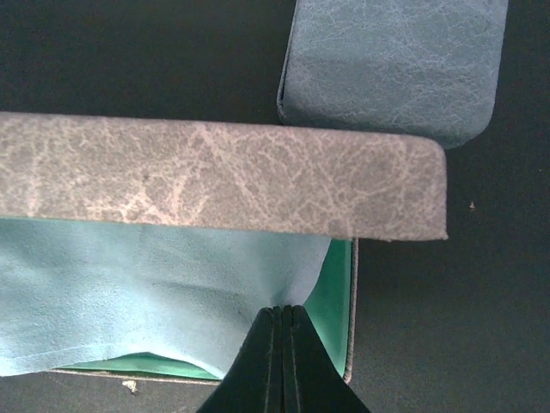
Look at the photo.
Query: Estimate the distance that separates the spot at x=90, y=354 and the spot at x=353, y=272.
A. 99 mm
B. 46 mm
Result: A.
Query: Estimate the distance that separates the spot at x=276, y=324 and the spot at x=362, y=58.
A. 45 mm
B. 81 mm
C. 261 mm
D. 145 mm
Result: B.
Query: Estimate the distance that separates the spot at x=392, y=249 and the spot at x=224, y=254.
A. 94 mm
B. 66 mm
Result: B.
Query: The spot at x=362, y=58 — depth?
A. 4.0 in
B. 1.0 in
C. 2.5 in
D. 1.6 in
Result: A.
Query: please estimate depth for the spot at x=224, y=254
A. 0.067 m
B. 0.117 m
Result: B.
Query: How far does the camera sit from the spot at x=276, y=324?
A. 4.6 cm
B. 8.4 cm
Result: B.
